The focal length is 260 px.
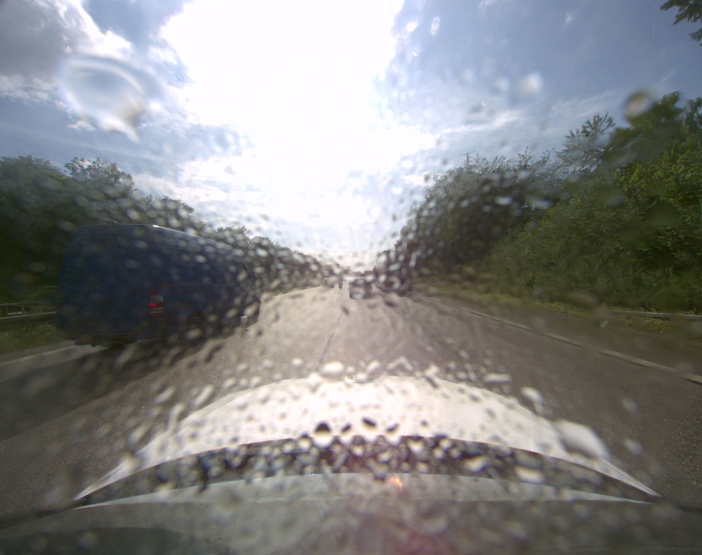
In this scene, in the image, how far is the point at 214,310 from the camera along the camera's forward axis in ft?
22.5

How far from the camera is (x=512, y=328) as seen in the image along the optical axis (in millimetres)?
7582

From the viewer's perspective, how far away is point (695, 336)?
6.22 metres

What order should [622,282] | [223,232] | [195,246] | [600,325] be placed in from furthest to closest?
[223,232], [622,282], [600,325], [195,246]

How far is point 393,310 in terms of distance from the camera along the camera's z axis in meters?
11.9

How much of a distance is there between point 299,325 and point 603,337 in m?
8.13

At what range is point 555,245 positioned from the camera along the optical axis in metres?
14.7

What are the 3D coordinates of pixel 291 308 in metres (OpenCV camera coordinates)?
(-3.33, 1.66, 13.46)

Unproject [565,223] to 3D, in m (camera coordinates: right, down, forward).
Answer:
(11.92, -2.91, 14.94)

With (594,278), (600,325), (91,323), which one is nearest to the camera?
(91,323)

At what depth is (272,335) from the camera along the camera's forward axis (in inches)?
282

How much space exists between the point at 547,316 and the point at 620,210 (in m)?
8.96

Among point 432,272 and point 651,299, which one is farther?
point 432,272

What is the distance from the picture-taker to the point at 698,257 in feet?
29.9

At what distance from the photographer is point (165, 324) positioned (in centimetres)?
506

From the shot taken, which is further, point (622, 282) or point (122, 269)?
point (622, 282)

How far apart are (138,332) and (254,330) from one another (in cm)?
358

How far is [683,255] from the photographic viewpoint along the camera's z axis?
885 centimetres

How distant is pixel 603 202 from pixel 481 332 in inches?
512

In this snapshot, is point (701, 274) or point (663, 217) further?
point (663, 217)

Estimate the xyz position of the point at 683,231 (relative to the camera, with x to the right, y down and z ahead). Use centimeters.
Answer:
(1183, -158, 949)

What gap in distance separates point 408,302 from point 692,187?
12.7 metres

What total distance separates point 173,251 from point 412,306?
10.8 m
